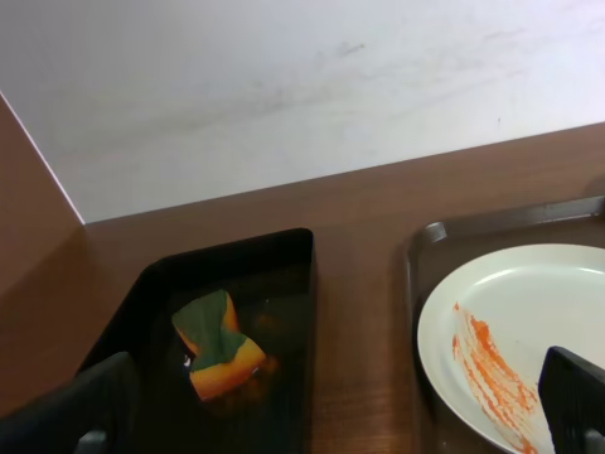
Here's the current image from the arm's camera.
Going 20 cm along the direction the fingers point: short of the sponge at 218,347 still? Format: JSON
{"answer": false}

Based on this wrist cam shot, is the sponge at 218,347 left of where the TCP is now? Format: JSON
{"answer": true}

